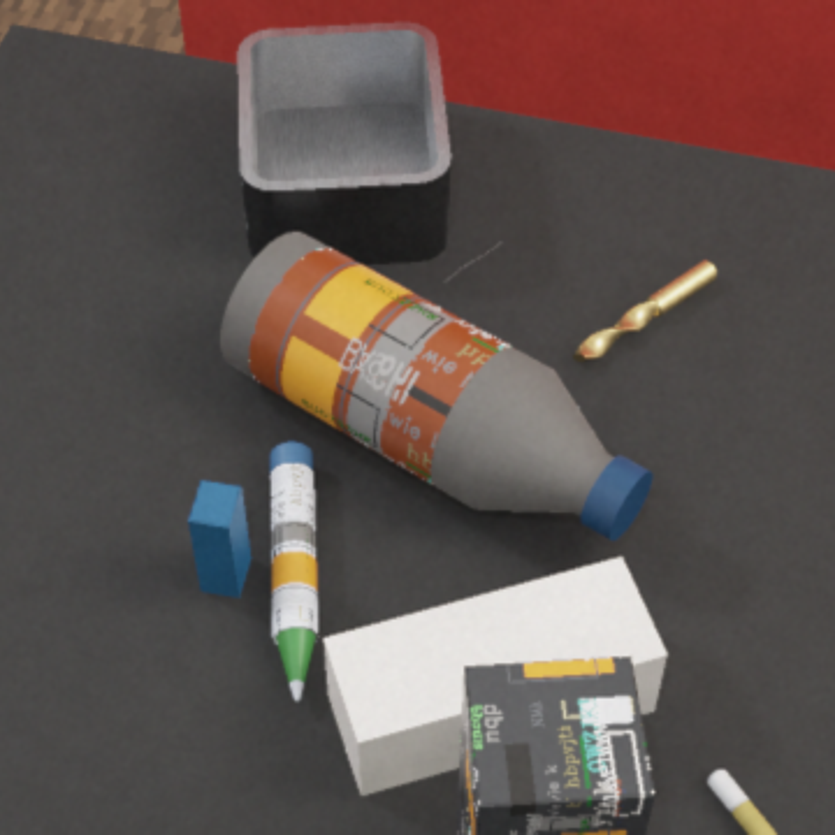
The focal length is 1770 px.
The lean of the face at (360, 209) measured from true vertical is 0 deg.
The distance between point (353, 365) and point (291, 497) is 5.7 cm.
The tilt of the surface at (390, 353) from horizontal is 23 deg.
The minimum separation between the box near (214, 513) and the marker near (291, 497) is 0.9 cm.
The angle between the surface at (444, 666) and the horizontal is 0 deg.
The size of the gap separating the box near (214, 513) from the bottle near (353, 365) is 5.7 cm.
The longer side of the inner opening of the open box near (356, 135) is 9.2 cm.
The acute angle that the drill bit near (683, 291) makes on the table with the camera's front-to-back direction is 50 deg.
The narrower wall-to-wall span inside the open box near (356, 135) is 8.0 cm.
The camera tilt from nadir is 37 deg.
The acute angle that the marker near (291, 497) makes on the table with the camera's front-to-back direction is 4 deg.
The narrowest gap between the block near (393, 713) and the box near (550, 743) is 2.4 cm.
